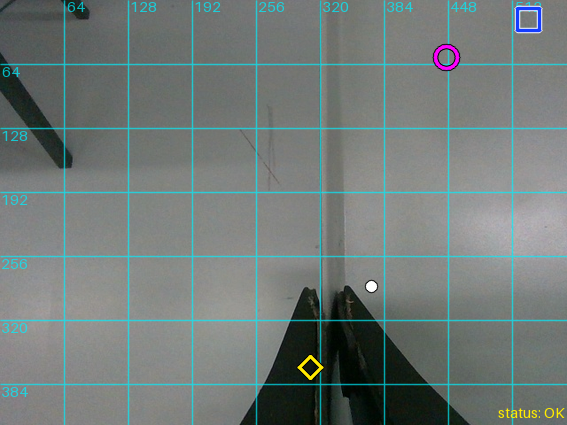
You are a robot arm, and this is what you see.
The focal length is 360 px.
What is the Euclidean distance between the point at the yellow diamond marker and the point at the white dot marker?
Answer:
About 51 mm
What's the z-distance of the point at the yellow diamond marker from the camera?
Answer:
About 69 mm
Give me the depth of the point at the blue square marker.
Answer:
About 139 mm
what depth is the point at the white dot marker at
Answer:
About 114 mm
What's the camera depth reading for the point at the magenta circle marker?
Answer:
About 125 mm
